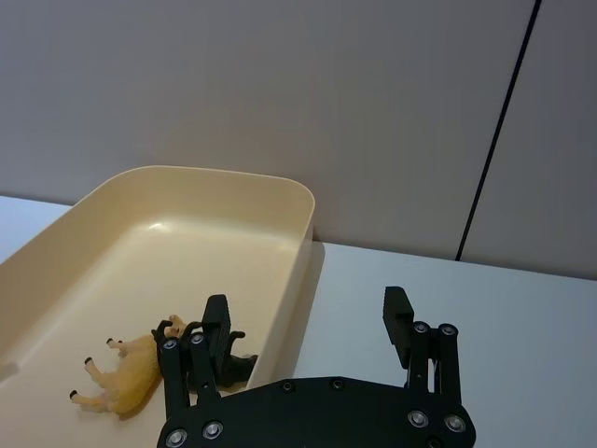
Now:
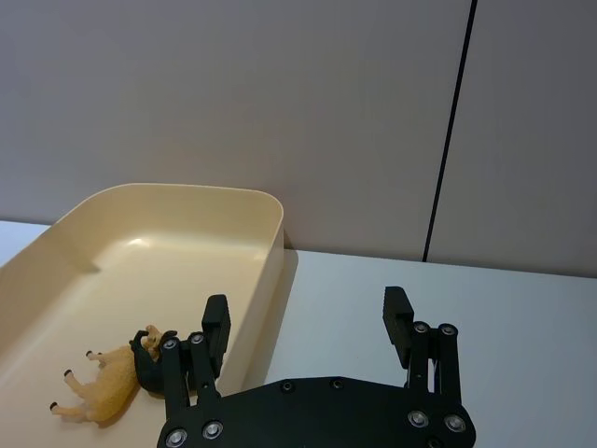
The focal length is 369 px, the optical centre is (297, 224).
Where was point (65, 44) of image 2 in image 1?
[93, 15]
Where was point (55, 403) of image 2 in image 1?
[75, 392]
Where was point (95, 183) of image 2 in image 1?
[117, 164]
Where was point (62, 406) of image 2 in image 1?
[82, 395]
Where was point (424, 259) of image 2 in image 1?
[458, 258]
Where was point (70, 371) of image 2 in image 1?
[90, 359]
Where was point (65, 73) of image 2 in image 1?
[91, 46]
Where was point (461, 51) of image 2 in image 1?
[526, 34]
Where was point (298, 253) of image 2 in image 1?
[324, 245]
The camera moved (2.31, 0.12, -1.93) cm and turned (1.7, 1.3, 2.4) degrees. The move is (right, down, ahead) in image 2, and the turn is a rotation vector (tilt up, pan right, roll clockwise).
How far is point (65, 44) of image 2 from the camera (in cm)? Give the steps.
In image 1: (93, 15)
Lens distortion: small
Without the rotation = (93, 15) rotated by (-1.7, -1.3, -2.4) degrees = (77, 35)
Shift in x = 77 - 65 = 12 px
Pixels from centre = 77 - 297 = -220 px
Depth = (focal length * move right - pixels from centre * move ahead) / shift = (369 * 2.31 - (-220) * (-1.93)) / 12 = (852.39 - 424.6) / 12 = 427.79 / 12 = 35.6 cm
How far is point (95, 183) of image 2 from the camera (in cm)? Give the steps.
In image 1: (117, 164)
Lens distortion: small
Without the rotation = (117, 164) rotated by (-1.7, -1.3, -2.4) degrees = (105, 182)
Shift in x = 105 - 95 = 10 px
Pixels from centre = 105 - 297 = -192 px
Depth = (focal length * move right - pixels from centre * move ahead) / shift = (369 * 2.31 - (-192) * (-1.93)) / 10 = (852.39 - 370.56) / 10 = 481.83 / 10 = 48.2 cm
